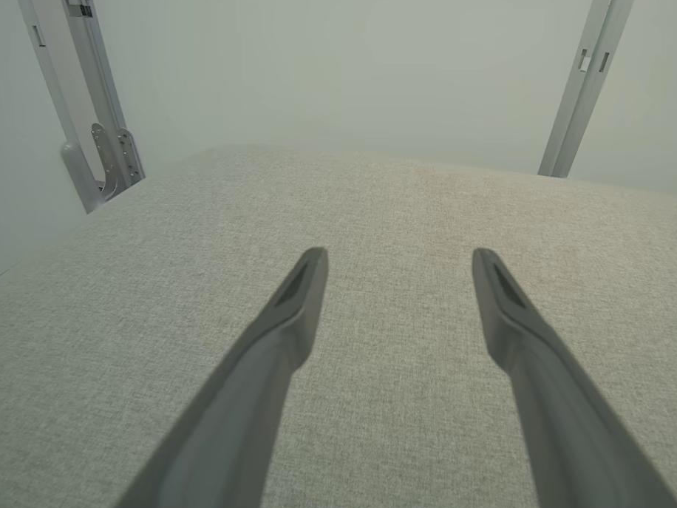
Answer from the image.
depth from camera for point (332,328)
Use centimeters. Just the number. 23.1
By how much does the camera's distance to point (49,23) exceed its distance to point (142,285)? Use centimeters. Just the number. 38.8
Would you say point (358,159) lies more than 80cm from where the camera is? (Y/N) N.
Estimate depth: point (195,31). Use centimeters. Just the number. 67.4
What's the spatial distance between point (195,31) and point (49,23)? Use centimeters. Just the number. 24.4
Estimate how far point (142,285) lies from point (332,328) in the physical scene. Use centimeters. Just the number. 13.7
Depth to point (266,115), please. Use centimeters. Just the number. 75.9
